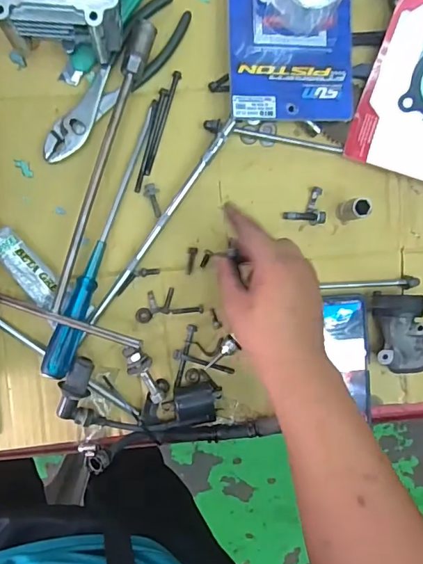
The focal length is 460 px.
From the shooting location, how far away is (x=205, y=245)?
495 millimetres

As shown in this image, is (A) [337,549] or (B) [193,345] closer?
(A) [337,549]

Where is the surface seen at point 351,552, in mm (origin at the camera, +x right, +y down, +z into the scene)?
(95, 186, 312)

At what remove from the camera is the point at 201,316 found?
494mm

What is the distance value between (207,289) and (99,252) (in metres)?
0.12

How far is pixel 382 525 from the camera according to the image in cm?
31.0

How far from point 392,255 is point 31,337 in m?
0.41

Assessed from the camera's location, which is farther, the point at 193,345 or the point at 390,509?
the point at 193,345

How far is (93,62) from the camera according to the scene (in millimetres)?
463

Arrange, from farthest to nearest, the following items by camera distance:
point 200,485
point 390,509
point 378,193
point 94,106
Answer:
point 200,485 > point 378,193 > point 94,106 > point 390,509

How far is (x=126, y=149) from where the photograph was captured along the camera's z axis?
472 millimetres

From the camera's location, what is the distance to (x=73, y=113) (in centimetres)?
46.0

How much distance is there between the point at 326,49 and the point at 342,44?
1.7 centimetres

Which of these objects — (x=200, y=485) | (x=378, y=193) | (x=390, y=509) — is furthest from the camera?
(x=200, y=485)

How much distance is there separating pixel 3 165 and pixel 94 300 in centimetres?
16.4

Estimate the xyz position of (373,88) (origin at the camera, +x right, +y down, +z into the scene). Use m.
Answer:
(0.168, -0.201, 0.514)

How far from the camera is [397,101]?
1.689 ft

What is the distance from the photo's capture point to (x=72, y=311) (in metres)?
0.45

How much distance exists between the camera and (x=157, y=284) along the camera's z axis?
48.6 cm

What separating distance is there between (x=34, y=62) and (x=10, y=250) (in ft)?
0.62

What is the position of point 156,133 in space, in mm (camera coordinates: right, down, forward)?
(-58, -151, 479)

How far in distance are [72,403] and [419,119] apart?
1.529 feet

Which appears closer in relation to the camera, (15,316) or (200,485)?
(15,316)
